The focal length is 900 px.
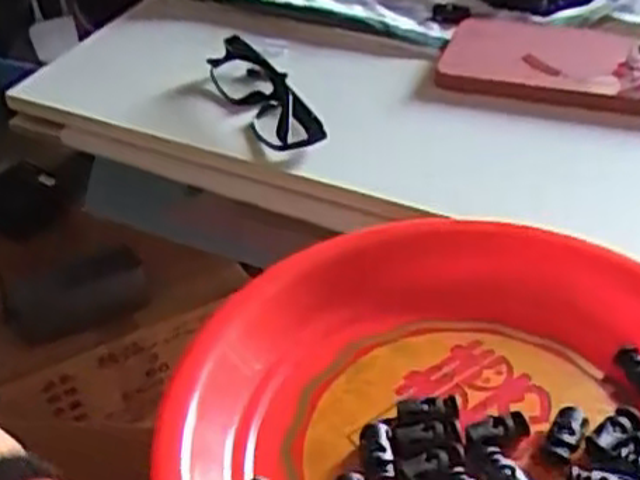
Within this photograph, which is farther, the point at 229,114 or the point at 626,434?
the point at 229,114

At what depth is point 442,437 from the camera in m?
0.385

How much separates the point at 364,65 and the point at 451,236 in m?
0.223

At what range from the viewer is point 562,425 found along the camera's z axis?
0.387 metres

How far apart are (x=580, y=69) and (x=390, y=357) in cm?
27.7

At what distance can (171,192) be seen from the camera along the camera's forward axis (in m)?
0.675

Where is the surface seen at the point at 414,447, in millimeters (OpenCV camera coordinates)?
(40, 88, 381)

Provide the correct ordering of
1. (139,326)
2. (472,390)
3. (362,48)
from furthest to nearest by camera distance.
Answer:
(139,326) > (362,48) > (472,390)

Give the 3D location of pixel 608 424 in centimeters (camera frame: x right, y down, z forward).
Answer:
(12.3, 7.9, 38.9)

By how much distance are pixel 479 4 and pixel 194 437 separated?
15.75 inches

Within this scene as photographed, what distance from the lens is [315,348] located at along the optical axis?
0.444 meters

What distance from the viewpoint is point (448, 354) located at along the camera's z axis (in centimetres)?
43.0

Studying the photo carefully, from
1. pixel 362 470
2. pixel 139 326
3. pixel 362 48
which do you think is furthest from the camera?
pixel 139 326

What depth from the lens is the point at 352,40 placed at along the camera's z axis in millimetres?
640

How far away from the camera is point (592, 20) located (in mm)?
645

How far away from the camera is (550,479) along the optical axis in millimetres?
377

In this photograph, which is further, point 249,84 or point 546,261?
point 249,84

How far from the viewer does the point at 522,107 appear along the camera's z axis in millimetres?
565

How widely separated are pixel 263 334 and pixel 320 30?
0.300 meters

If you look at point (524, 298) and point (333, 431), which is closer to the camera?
point (333, 431)

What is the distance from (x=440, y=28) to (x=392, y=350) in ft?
1.013

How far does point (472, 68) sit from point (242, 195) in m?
0.188

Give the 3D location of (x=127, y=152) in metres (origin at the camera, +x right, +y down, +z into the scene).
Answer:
(-0.129, -0.058, 0.593)
